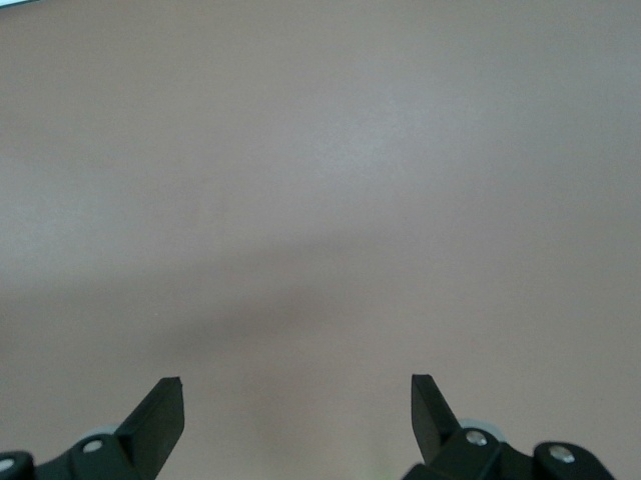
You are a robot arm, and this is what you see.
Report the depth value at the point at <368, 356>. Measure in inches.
25.6 inches or so.
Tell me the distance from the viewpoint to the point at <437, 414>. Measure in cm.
Depth: 11.9 centimeters.
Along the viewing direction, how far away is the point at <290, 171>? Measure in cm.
About 60.9 centimeters from the camera.
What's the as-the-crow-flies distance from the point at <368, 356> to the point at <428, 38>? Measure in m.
Approximately 0.510 meters.
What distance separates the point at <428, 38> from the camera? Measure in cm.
It's roughly 57.7 centimeters from the lens.
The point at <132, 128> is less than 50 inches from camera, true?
yes
